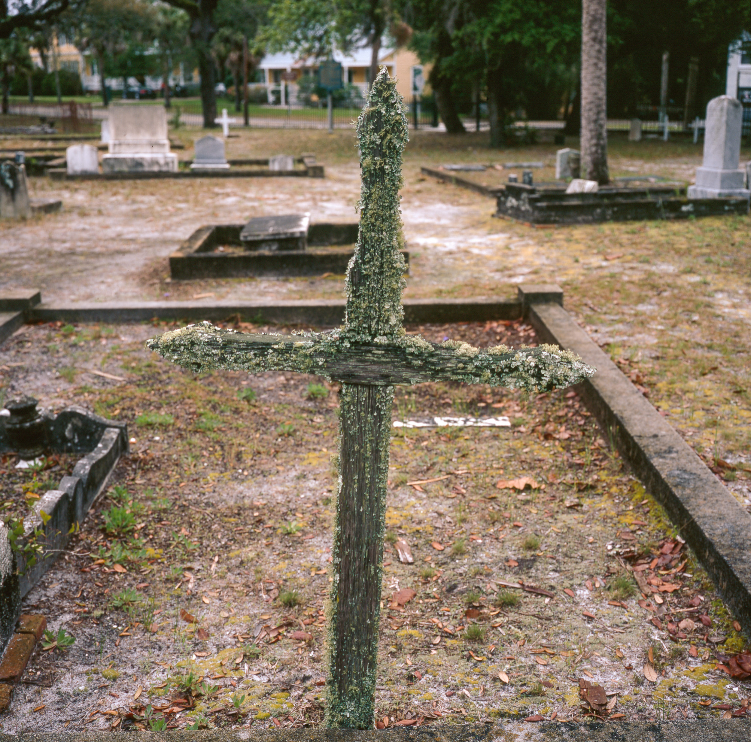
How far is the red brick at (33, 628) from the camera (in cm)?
342.4
